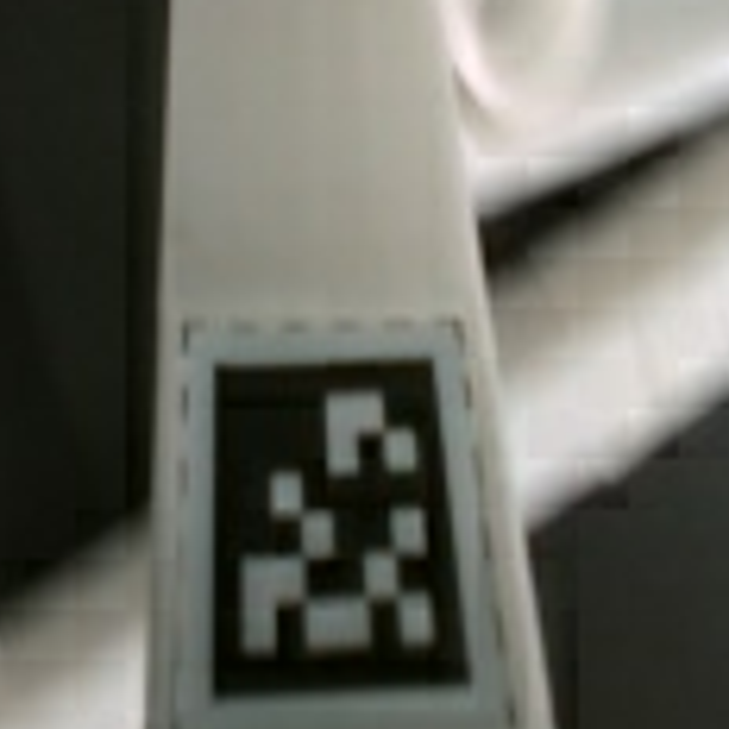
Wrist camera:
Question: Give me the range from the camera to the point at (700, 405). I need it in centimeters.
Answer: approx. 27.8 centimeters

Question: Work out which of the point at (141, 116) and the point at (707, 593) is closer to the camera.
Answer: the point at (141, 116)

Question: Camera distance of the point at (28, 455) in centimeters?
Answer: approx. 23.5 centimeters

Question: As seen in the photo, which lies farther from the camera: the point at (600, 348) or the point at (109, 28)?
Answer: the point at (600, 348)

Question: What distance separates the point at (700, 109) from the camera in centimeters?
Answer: approx. 26.0 centimeters

